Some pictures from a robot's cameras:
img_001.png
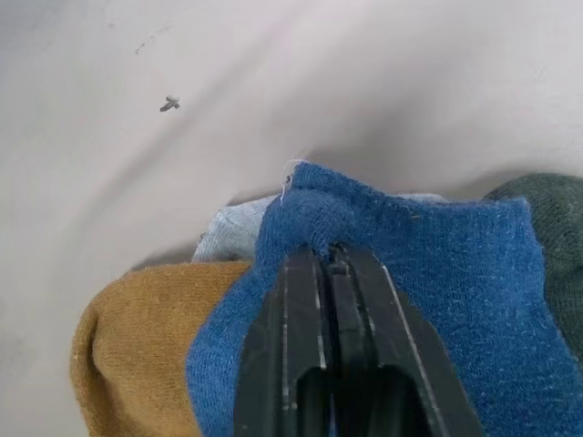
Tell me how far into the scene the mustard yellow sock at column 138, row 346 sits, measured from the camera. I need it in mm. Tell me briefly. Roughly 122 mm.
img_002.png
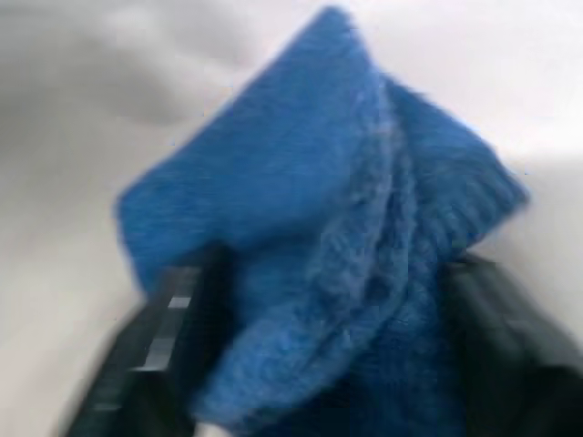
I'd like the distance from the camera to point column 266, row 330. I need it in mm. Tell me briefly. About 66 mm from the camera.
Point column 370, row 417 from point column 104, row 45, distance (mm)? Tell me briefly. About 165 mm apart.
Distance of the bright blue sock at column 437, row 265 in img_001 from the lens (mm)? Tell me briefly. Roughly 99 mm from the viewpoint.
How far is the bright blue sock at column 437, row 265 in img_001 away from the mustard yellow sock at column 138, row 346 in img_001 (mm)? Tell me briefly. About 100 mm.
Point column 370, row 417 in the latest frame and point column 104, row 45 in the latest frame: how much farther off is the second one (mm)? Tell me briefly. by 79 mm
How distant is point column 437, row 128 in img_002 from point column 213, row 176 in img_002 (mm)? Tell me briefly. Estimated: 59 mm.
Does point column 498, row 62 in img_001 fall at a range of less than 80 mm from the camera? Nope.
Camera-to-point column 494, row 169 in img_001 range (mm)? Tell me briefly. 142 mm, roughly.
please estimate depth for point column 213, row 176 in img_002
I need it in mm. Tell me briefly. Maybe 100 mm.
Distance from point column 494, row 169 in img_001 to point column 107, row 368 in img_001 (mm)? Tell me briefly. About 161 mm apart.
